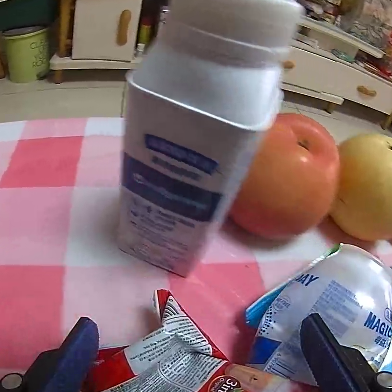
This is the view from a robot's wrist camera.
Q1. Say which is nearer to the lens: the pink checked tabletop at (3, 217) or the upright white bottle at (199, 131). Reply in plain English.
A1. The upright white bottle is in front.

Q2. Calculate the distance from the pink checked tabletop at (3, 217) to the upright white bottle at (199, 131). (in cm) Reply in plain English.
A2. About 13.8 centimeters, straight-line.

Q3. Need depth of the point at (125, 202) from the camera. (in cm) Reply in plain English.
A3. Looks like 12.7 centimeters.

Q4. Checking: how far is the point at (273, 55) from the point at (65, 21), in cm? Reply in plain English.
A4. Best guess: 117.9 centimeters.

